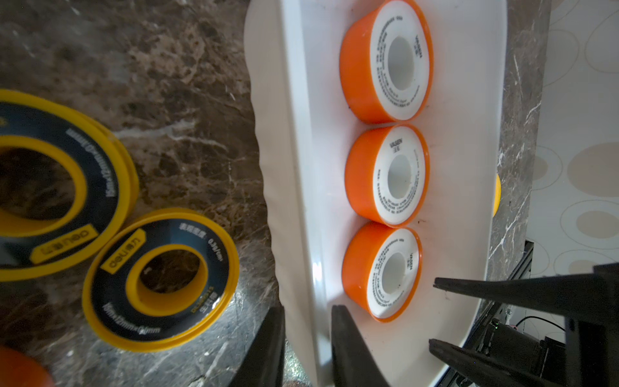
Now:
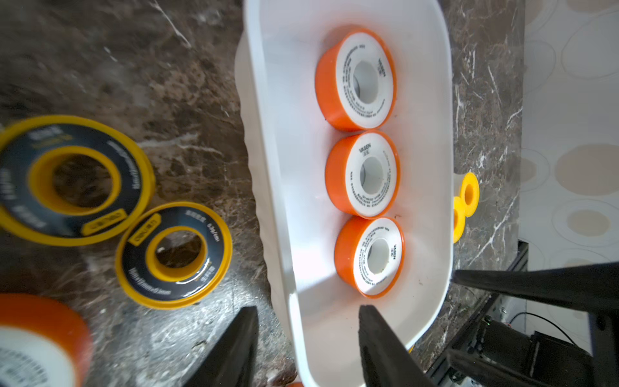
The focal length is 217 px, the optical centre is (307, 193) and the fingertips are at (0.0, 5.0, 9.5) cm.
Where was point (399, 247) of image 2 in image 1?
[416, 259]
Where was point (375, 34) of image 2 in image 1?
[414, 3]
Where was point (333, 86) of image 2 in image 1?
[365, 67]
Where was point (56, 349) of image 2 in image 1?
out of view
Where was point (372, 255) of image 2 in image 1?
[388, 271]
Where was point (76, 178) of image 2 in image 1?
[24, 179]
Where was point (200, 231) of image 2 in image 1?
[198, 249]
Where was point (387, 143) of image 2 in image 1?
[417, 138]
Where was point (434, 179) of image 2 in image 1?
[472, 183]
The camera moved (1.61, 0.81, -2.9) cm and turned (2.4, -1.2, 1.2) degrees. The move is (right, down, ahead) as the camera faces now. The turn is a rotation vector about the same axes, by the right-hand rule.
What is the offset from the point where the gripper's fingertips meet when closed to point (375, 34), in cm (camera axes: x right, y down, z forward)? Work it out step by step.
In image 1: (414, 3)
Lens distortion: small
Without the rotation = (414, 3) rotated by (-2.4, 1.2, -1.2) degrees = (412, 15)
Parallax in x = 412 - 375 = 37 px
Pixels from centre = 412 - 307 = 105 px
Depth = (focal length × move right - pixels from centre × move ahead) / parallax = (217 × 1.61 - 105 × (-2.9)) / 37 = (349.37 - (-304.5)) / 37 = 653.87 / 37 = 17.7 cm
Right of the camera ≈ 5.5 cm
Down from the camera ≈ -12.2 cm
From the fingertips = (right, down, depth) - fingertips = (5.5, -12.2, 17.7) - (0.0, 5.0, 9.5) = (5.5, -17.2, 8.2) cm
Between the fingers? no
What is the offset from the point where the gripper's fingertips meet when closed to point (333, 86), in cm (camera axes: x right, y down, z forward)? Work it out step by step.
In image 1: (365, 67)
Lens distortion: small
Without the rotation = (365, 67) rotated by (-2.4, 1.2, -1.2) degrees = (366, 77)
Parallax in x = 366 - 333 = 33 px
Pixels from centre = 366 - 307 = 59 px
Depth = (focal length × move right - pixels from centre × move ahead) / parallax = (217 × 1.61 - 59 × (-2.9)) / 33 = (349.37 - (-171.1)) / 33 = 520.47 / 33 = 15.8 cm
Right of the camera ≈ 1.9 cm
Down from the camera ≈ -7.3 cm
From the fingertips = (right, down, depth) - fingertips = (1.9, -7.3, 15.8) - (0.0, 5.0, 9.5) = (1.9, -12.3, 6.3) cm
Between the fingers? no
